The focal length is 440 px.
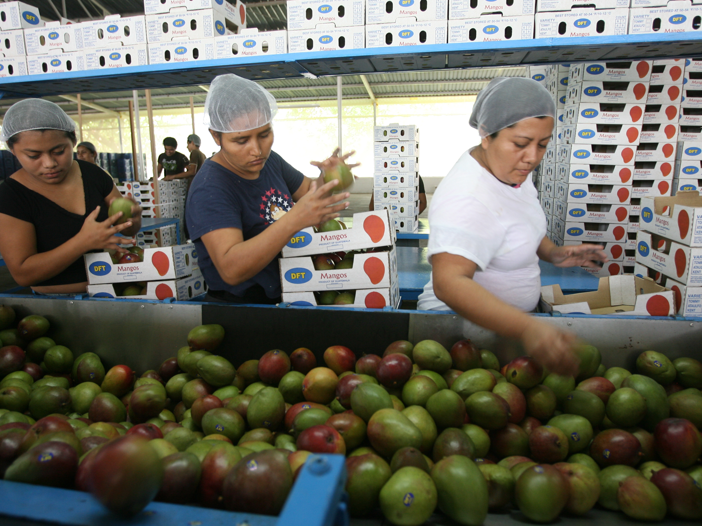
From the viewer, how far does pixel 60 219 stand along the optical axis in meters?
2.19

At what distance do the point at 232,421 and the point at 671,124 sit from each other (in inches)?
212

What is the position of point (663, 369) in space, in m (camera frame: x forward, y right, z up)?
(1.51, 1.06, -0.36)

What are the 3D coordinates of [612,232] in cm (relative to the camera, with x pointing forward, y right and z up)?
(477, 280, 33)

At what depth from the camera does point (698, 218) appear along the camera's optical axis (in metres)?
2.13

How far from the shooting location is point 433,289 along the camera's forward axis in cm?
152

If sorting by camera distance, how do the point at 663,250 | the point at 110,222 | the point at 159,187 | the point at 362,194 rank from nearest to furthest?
the point at 110,222
the point at 663,250
the point at 159,187
the point at 362,194

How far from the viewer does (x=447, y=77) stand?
1699 cm

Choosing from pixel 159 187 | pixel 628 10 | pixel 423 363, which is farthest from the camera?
pixel 159 187

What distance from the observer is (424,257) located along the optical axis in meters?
4.67

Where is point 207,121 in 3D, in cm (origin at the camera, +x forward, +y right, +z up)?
(196, -63, 63)

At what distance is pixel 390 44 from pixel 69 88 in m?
2.92

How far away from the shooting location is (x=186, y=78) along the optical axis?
12.5 feet

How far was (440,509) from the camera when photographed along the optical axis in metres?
1.03

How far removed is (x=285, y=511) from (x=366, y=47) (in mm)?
3201

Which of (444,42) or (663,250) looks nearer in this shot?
(663,250)

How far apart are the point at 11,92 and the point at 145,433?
4.14 m

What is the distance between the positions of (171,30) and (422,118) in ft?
60.3

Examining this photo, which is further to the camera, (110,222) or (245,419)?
(110,222)

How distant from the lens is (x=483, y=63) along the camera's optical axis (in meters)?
3.48

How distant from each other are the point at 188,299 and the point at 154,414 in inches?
37.8

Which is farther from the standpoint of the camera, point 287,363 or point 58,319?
point 58,319

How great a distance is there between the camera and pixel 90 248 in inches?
80.5
